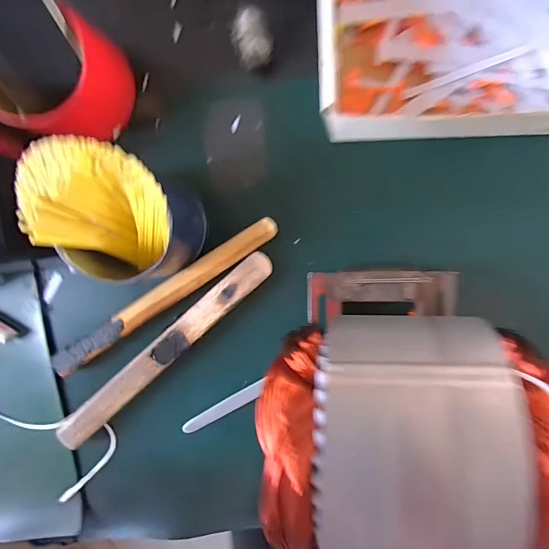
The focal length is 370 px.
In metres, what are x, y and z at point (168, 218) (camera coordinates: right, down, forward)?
(-0.079, -0.044, 0.318)

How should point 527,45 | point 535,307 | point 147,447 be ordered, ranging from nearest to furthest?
point 527,45, point 535,307, point 147,447

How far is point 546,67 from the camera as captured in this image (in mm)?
294

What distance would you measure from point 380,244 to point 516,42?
0.213 meters

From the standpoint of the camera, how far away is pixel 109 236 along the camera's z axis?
348 millimetres

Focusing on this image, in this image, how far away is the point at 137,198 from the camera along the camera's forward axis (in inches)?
12.43

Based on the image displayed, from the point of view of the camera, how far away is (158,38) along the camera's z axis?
1.296 feet

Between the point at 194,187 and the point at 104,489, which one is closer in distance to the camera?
the point at 194,187

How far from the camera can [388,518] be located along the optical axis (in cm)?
17.0

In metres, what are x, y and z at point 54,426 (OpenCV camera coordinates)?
(-0.220, 0.159, 0.431)

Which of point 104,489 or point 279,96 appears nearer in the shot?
point 279,96

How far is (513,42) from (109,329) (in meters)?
0.456

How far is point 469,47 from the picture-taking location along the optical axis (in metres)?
0.306

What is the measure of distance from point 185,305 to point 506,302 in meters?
0.339

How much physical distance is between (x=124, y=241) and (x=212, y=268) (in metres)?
0.077

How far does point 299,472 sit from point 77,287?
13.22 inches

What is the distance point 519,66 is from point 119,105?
14.07 inches

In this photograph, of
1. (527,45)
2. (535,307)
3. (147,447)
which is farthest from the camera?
(147,447)

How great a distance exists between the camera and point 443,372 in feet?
0.600

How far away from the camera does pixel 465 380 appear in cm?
17.5

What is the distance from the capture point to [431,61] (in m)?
0.316

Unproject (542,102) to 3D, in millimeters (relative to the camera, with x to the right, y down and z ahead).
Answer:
(241, -155, 303)

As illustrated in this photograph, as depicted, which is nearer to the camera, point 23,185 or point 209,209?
point 23,185
